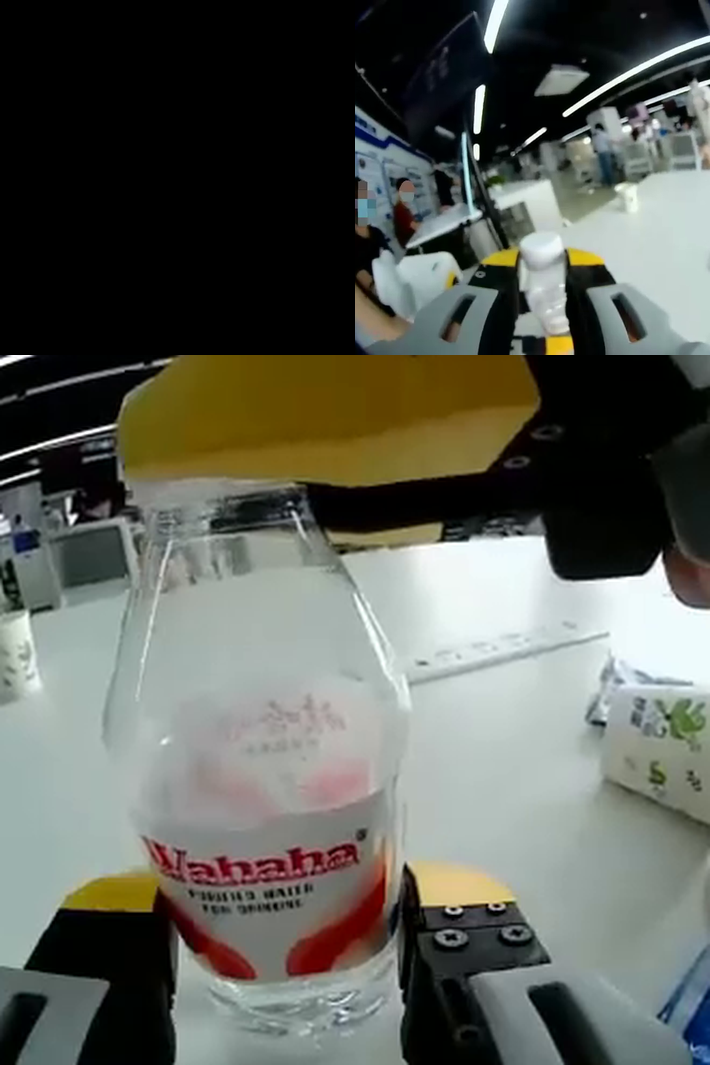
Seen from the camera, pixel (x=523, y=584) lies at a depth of six hundred twenty-four millimetres.
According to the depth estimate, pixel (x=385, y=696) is seventy-three millimetres from the camera.
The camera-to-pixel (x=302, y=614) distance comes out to sixty-four millimetres.
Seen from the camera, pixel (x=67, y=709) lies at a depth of three hundred forty-six millimetres.
